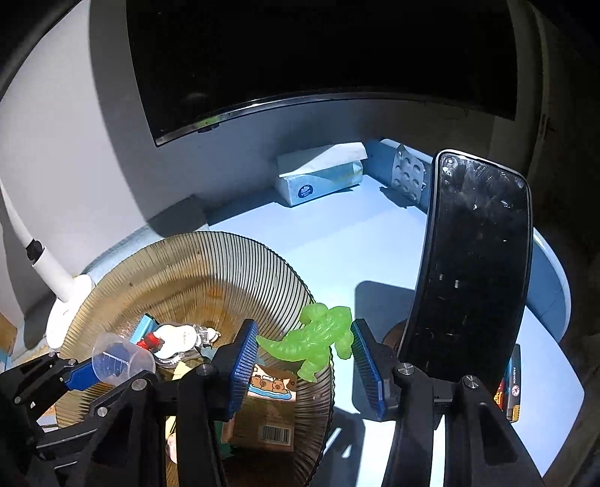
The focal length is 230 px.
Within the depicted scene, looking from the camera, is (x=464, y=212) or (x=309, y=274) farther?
(x=309, y=274)

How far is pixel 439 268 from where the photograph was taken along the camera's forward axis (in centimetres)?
11.0

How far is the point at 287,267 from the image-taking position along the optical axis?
0.538 ft

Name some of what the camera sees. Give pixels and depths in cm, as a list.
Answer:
- plate [180,262]: 23.1 cm
- counter [337,244]: 28.6 cm
- green dinosaur [319,343]: 10.2 cm
- tissue box [319,175]: 32.8 cm

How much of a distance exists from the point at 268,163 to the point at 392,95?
23.6cm

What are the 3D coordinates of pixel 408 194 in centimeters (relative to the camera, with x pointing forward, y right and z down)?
(32.4, 16.7, -11.1)

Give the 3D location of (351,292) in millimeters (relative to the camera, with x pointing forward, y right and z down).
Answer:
(235, 50, 27)

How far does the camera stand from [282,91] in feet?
0.677

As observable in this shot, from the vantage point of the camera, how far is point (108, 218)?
0.287 m

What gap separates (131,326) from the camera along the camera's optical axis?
0.206 m

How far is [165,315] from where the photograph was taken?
0.744ft

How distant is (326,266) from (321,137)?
26.1cm

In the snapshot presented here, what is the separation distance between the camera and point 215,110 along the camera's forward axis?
19.4cm

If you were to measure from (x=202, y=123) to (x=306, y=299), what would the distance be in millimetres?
212

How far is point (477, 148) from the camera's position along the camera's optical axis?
1.895ft

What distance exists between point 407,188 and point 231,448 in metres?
0.382

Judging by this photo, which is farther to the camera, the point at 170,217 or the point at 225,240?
the point at 170,217

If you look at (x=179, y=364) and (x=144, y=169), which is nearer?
(x=179, y=364)
